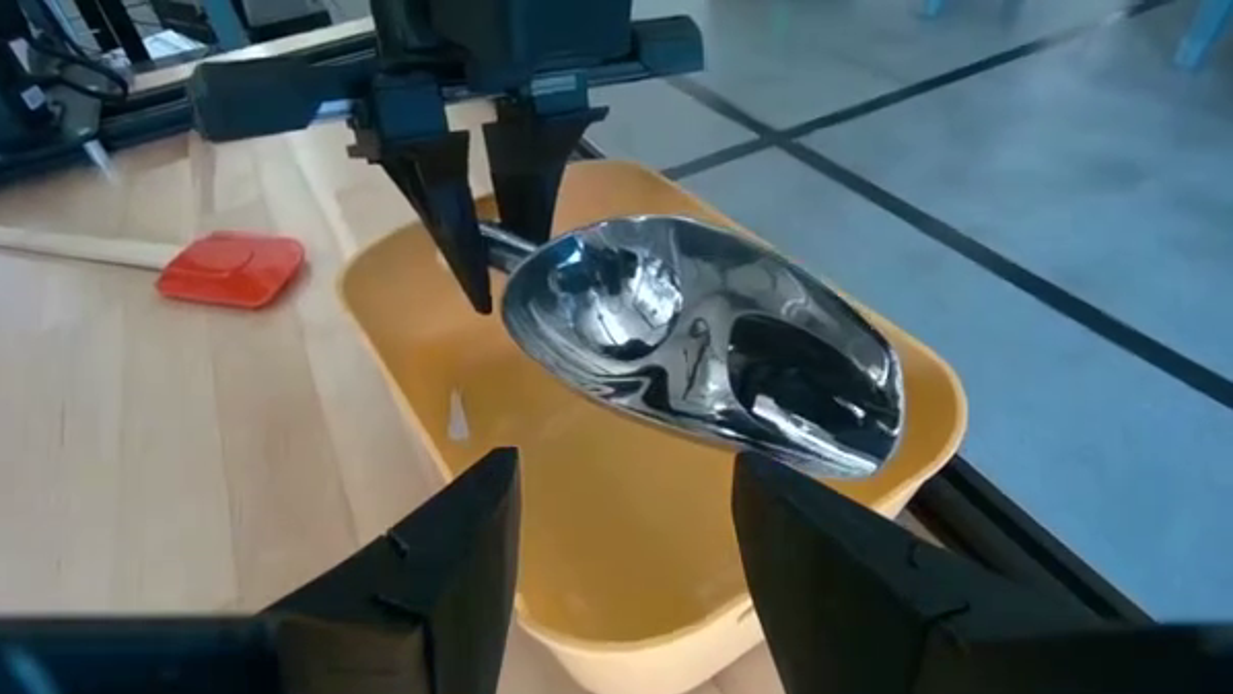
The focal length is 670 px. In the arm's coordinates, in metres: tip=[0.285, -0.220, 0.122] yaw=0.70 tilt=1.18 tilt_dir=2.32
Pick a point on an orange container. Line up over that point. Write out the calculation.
Orange container: at (431, 353)
Spot straight below the gripper: below the picture
Gap right in the picture: about -0.090 m
Gap up in the picture: about 0.170 m
Picture right, in the arm's axes = (cos(yaw), sin(yaw)) = (cos(0.70), sin(0.70)) = (0.765, 0.644)
Picture up, in the arm's axes = (-sin(yaw), cos(yaw)) = (-0.644, 0.765)
Move = gap right * picture right + gap up * picture up = -0.090 * (0.765, 0.644) + 0.170 * (-0.644, 0.765) = (-0.178, 0.072) m
Goal = tip + move = (0.285, -0.220) + (-0.178, 0.072) = (0.107, -0.148) m
Length of the move = sqrt((-0.178)^2 + 0.072^2) = 0.192 m
Lined up before moving (within 0.02 m)? 0.192 >= 0.02, so no
